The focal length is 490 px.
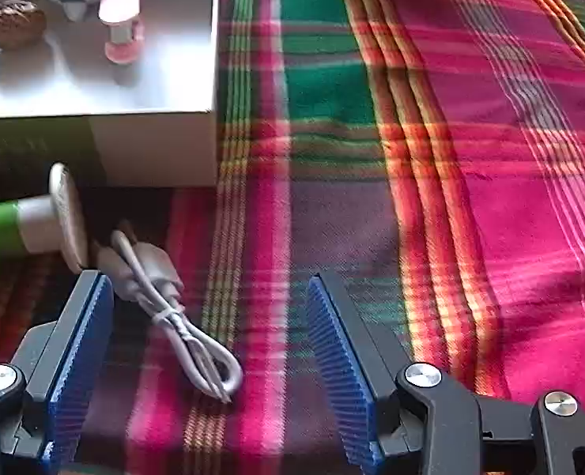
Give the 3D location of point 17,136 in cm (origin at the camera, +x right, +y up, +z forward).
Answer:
(-8.6, 3.0, 13.3)

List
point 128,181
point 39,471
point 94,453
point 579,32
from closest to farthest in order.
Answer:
point 39,471
point 94,453
point 128,181
point 579,32

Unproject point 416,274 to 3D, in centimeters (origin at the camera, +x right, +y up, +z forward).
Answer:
(4.0, -1.3, 15.3)

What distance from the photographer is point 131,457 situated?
4.49 inches

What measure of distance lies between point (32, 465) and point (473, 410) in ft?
0.237

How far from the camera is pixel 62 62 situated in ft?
0.644

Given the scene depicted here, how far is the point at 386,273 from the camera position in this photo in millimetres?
152

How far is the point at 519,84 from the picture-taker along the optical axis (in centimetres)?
21.5

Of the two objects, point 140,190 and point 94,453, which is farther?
point 140,190

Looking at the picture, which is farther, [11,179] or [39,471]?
[11,179]

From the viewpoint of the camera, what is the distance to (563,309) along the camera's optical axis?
0.148 m

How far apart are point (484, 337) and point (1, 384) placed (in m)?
0.129

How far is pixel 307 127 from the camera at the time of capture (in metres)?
0.185

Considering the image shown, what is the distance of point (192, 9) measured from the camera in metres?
0.225

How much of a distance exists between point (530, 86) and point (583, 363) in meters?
0.140

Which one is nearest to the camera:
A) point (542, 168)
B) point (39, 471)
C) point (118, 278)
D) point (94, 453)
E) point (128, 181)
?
point (39, 471)

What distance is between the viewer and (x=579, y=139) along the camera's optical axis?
19.7 cm

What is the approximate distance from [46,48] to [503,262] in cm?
22.2

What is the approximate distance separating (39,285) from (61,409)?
77 mm

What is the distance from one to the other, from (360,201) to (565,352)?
0.089 metres

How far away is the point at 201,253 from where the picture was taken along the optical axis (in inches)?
5.96

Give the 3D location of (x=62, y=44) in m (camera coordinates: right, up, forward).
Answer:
(-0.110, 0.093, 0.204)

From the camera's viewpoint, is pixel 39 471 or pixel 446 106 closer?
pixel 39 471
